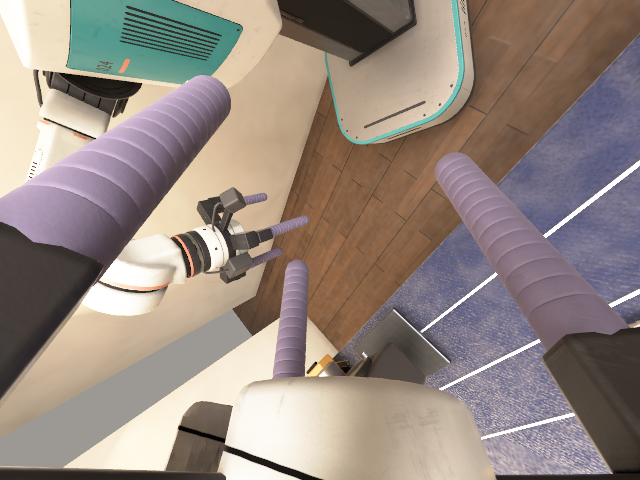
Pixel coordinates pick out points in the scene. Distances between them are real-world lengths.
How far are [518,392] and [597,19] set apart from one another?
107.2 centimetres

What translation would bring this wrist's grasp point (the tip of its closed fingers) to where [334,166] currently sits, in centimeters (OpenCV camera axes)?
(8.6, -41.8, 134.0)

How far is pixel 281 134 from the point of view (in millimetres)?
1374

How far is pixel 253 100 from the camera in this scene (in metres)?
1.118

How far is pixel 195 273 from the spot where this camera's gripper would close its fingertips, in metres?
0.276

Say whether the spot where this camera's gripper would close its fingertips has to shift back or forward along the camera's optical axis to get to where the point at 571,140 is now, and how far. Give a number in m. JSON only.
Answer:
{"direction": "forward", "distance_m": 0.184}

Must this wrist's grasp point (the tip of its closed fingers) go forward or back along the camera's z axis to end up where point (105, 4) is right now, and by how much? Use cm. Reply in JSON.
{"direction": "forward", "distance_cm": 13.3}

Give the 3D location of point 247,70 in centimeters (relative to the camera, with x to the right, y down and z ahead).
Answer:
(-13.9, -32.4, 46.5)

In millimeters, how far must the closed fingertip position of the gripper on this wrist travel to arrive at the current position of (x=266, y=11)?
389

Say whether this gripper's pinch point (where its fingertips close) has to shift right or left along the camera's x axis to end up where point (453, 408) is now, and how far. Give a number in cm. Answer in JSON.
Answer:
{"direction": "right", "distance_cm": 2.1}

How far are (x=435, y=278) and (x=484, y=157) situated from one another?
30.55 inches

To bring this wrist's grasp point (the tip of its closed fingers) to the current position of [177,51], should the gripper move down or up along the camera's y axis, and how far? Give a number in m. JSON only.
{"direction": "up", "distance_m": 0.255}

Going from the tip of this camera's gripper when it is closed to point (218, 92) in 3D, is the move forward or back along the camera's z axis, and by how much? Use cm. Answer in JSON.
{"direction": "back", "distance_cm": 4.8}

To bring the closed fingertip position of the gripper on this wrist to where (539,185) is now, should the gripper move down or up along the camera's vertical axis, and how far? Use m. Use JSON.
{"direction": "up", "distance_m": 0.051}

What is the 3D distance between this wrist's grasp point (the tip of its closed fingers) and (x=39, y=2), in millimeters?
378

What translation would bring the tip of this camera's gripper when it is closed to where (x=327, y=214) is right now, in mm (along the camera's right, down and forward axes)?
(49, -142, 1493)

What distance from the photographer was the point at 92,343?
55.92 inches

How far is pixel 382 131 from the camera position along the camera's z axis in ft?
3.180

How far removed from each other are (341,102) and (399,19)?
0.338m

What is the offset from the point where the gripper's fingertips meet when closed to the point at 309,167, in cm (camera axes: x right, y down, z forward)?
(-7.1, -45.0, 147.0)
